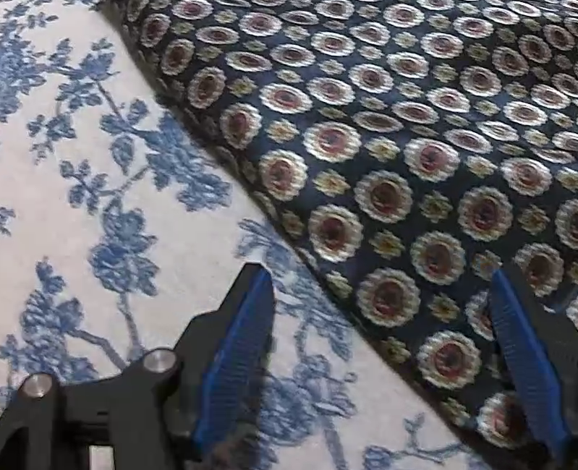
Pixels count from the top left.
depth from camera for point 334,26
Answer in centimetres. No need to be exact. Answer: ~17 centimeters.
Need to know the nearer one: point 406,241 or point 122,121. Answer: Point 406,241.
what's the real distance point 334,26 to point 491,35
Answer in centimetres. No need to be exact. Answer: ~7 centimeters.
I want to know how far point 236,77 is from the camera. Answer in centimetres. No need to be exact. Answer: ~15 centimeters.
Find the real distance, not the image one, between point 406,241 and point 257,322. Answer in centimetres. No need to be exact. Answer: ~5 centimeters.
